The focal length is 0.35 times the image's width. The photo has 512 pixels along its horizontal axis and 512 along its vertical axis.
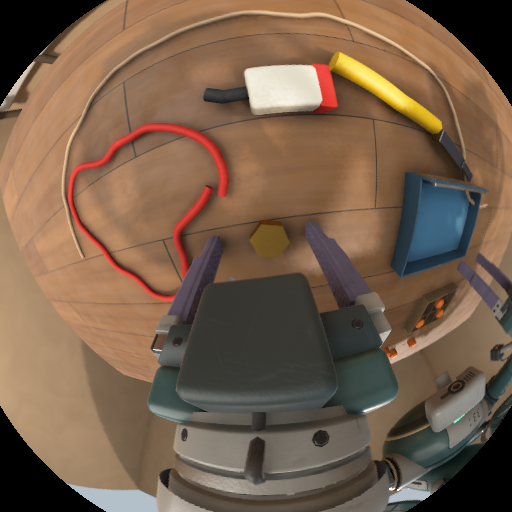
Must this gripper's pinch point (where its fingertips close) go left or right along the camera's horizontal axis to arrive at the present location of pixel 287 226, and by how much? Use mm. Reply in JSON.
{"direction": "right", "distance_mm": 22}

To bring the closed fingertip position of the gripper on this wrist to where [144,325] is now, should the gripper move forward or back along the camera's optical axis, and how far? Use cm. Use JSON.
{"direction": "forward", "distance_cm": 8.8}

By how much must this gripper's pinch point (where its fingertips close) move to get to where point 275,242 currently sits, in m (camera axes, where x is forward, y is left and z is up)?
(-0.010, -0.011, -0.007)

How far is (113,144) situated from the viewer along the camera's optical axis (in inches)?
4.19

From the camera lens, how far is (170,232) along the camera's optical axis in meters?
0.17

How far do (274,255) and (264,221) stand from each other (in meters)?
0.03

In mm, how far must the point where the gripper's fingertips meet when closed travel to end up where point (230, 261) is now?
44

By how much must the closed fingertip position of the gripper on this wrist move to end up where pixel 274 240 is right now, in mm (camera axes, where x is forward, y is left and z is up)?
(-11, -10, -5)

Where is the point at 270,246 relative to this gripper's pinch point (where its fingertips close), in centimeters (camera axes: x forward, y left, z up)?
(-0.7, -0.6, -1.0)

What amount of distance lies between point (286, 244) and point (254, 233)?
0.100 ft

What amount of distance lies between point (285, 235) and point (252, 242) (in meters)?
0.03

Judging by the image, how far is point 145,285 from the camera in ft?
0.65

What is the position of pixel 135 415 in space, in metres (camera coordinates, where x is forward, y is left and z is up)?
(1.350, 1.676, -2.218)

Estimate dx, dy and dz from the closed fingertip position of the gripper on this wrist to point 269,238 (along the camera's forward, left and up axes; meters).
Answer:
(-0.012, -0.005, -0.003)

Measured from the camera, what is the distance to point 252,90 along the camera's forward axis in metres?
0.08

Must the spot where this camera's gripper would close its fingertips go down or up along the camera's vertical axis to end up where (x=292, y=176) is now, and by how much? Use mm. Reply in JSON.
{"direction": "up", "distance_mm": 48}

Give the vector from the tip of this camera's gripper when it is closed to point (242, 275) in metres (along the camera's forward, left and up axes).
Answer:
(0.025, 0.021, -0.040)

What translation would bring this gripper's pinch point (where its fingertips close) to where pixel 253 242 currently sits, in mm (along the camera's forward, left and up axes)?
(-9, 9, -7)

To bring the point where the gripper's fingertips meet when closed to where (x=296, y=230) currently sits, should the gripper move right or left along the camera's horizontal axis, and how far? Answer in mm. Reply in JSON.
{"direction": "right", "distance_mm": 31}

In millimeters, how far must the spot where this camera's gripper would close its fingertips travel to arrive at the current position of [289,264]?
43
